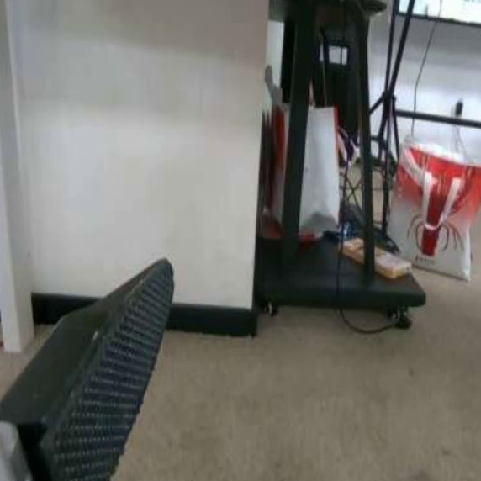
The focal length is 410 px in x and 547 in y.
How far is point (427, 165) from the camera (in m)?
1.328
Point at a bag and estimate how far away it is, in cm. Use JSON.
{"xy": [441, 187], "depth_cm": 129.9}
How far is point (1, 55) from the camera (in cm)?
66.4
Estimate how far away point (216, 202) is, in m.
0.826
